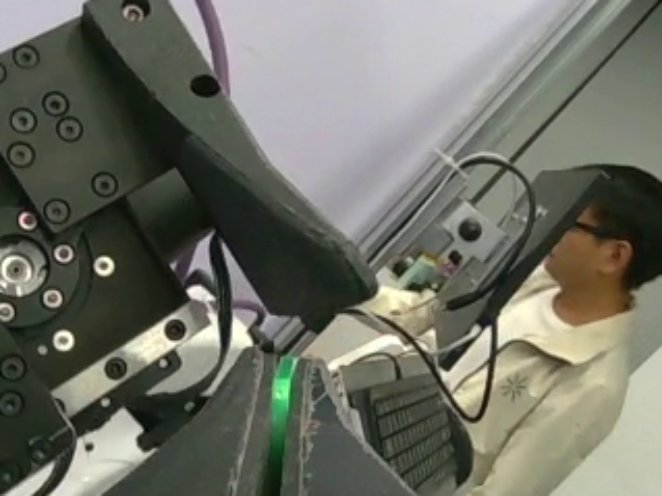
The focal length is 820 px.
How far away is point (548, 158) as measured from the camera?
3676mm

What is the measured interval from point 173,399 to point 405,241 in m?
0.311

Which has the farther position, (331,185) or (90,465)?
(331,185)

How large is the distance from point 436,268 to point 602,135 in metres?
2.945

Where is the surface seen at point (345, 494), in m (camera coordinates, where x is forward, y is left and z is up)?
(0.082, -0.001, -0.025)

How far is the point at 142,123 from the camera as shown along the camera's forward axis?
229 mm

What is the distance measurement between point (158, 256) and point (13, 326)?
0.149ft

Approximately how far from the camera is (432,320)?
2.464 feet

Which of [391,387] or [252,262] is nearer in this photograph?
[252,262]

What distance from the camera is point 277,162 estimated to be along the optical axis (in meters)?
0.774

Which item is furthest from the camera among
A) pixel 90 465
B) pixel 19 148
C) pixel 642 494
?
pixel 642 494

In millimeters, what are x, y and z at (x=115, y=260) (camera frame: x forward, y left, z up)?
(240, 64, -4)

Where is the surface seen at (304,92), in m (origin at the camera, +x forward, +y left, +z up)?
(0.752, 0.025, 0.142)

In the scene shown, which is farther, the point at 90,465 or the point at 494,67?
the point at 494,67

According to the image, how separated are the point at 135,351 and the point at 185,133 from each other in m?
0.068

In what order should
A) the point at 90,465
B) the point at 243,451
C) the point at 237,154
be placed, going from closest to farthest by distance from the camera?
the point at 243,451, the point at 237,154, the point at 90,465

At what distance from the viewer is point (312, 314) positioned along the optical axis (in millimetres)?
189

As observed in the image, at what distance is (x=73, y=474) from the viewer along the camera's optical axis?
0.551 metres

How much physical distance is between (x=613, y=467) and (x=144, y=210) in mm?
2473

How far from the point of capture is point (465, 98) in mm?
802

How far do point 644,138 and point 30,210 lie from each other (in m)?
3.438

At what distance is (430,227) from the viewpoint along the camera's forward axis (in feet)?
2.669

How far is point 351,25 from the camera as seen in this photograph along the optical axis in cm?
73.8
